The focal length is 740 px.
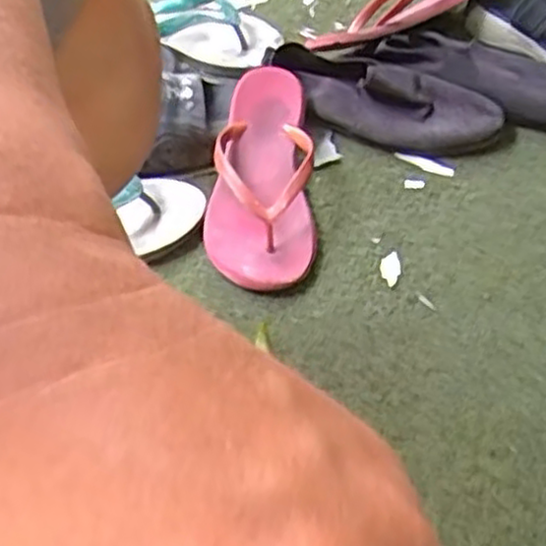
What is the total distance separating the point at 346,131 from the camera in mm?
749

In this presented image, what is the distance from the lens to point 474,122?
0.728 m

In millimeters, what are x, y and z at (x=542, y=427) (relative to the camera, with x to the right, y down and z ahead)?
(191, 110, 523)

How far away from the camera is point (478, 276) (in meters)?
0.623

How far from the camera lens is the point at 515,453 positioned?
0.510m

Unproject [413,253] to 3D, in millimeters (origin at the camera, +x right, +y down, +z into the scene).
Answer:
(122, -17, 644)

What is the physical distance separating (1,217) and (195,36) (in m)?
0.800

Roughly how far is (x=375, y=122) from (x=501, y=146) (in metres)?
0.123

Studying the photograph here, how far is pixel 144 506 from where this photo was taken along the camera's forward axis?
93mm

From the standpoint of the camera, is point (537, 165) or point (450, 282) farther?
point (537, 165)

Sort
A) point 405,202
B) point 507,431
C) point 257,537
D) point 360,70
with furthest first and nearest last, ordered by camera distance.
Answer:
point 360,70
point 405,202
point 507,431
point 257,537

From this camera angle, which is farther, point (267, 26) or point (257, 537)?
point (267, 26)

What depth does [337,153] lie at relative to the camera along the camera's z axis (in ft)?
2.421

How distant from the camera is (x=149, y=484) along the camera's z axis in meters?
0.095

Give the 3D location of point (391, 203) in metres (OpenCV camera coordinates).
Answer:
(0.108, -0.063, 0.683)

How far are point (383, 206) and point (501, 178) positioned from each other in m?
0.120

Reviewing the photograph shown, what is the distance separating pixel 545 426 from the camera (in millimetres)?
524

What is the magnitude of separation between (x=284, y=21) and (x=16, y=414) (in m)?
0.884

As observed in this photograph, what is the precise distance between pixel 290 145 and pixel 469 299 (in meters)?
0.231

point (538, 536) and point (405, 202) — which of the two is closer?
point (538, 536)

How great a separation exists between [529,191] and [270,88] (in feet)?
0.888

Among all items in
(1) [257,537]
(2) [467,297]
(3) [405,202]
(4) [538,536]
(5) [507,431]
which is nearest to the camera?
(1) [257,537]

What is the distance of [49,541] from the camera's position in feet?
0.305
